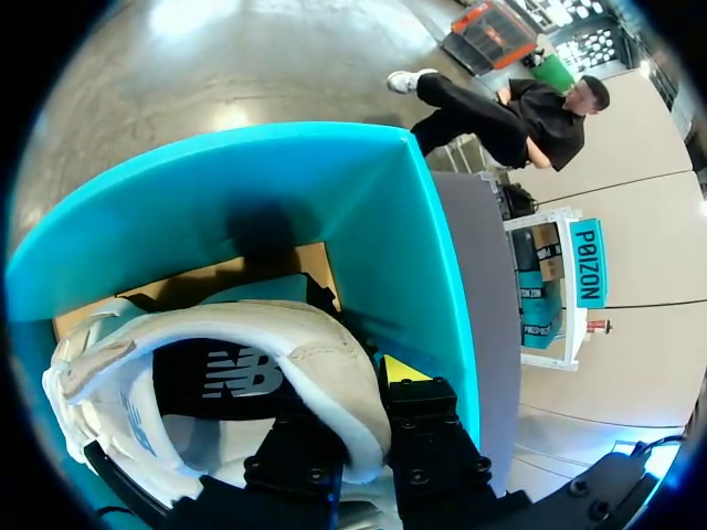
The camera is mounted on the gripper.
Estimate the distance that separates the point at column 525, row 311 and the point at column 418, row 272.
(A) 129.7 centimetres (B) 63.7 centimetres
A
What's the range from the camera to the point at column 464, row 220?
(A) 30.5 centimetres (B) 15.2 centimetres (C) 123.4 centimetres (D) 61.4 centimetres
A
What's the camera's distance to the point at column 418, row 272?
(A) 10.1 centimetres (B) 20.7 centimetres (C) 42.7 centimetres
A
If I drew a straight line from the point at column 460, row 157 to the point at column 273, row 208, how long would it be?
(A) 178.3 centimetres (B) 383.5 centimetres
A
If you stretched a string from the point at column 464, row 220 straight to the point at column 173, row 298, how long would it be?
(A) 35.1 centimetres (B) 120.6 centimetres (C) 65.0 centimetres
A
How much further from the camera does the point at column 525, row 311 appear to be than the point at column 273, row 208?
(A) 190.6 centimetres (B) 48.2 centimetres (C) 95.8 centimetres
C
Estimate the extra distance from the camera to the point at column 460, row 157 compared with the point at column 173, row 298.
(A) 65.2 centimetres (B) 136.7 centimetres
B
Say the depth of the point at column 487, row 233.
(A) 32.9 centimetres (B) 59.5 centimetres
A
